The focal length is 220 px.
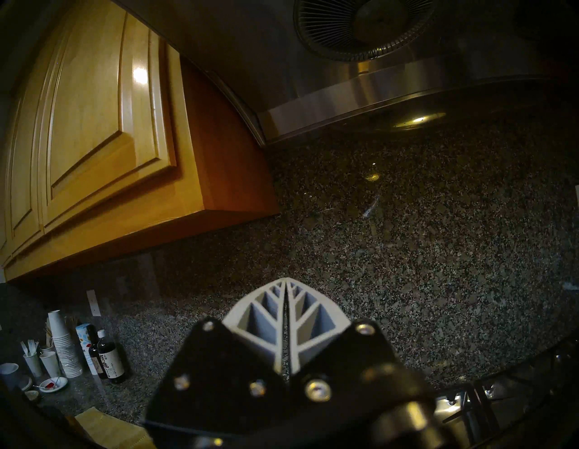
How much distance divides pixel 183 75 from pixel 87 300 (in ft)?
3.32

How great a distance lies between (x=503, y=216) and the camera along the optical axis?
37.6cm

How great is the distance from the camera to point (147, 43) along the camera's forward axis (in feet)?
0.83

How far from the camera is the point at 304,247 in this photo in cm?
50.4

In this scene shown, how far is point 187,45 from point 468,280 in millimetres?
632

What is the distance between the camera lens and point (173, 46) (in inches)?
9.52

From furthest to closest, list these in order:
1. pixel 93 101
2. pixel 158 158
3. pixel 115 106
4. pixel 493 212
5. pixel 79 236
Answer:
pixel 493 212, pixel 79 236, pixel 93 101, pixel 115 106, pixel 158 158

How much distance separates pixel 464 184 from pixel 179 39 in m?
0.54

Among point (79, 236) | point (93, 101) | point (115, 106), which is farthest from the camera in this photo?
point (79, 236)

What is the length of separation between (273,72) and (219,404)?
41.1 centimetres

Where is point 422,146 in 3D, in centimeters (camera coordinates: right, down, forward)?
(28.2, -15.7, 42.2)

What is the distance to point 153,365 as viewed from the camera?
67.6 centimetres

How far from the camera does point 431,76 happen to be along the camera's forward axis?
352mm

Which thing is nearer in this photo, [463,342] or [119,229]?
[119,229]

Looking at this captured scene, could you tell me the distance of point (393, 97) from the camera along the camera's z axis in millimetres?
388

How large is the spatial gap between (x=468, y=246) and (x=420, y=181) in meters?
0.17

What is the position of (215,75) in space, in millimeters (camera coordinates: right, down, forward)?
(-109, -229, 316)

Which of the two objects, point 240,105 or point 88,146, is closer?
point 88,146

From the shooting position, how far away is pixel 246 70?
0.32 metres

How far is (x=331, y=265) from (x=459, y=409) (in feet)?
1.25

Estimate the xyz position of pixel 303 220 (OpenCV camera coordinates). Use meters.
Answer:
(0.041, -0.005, 0.502)

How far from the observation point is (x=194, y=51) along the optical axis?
0.26 meters

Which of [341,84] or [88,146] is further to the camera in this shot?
[341,84]
